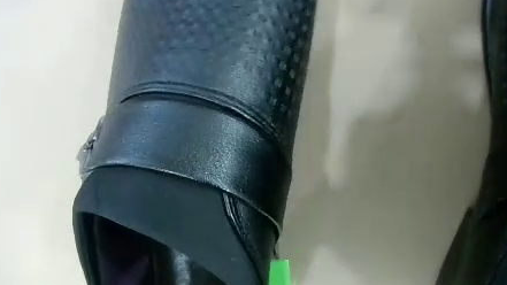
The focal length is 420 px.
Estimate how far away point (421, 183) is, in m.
0.199
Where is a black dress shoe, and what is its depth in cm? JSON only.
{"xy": [181, 201], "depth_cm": 10.9}
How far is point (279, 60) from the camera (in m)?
0.131
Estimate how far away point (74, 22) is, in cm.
21.1
